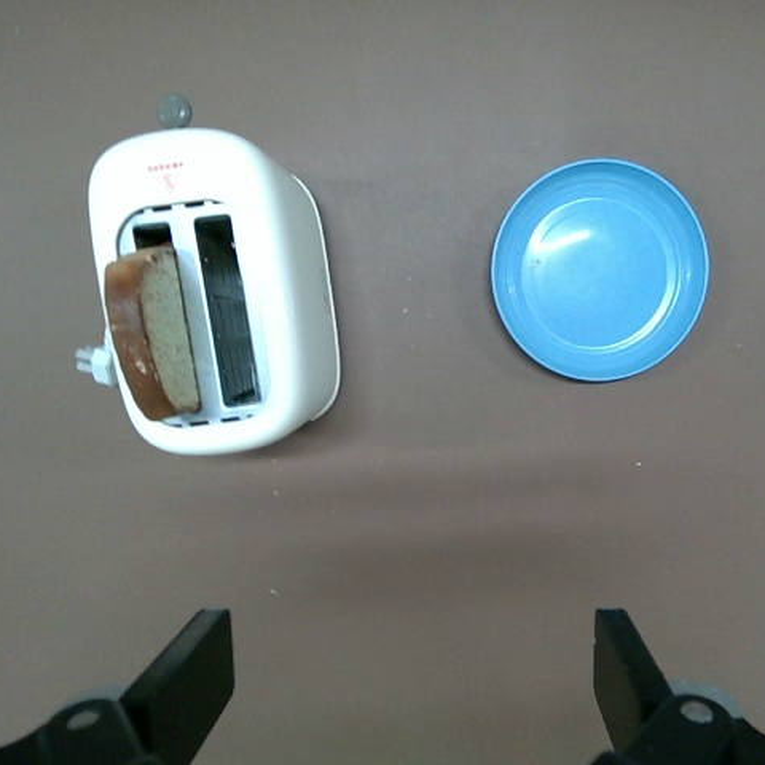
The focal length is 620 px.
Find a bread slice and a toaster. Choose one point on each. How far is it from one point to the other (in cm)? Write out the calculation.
Bread slice: at (147, 314), depth ≈ 35.6 cm
Toaster: at (192, 190), depth ≈ 40.6 cm
Gap in the image plane ≈ 8.9 cm
Depth gap = 40.6 - 35.6 = 5.0 cm
Total distance = √(gap in the image plane² + depth gap²) = √(8.9² + 5.0²) = 10.2 cm
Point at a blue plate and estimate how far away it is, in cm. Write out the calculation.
Position in the image: (600, 255)
Opposite edges: (600, 160), (600, 380)
Size in the image = 380 - 160 = 220 px
Physical size ≈ 19.8 cm
Distance from the camera = focal length × physical size / size in the image = 620 × 19.8 / 220 = 55.8 cm
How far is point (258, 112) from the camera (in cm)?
55.5
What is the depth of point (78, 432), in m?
0.585
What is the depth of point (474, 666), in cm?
62.3
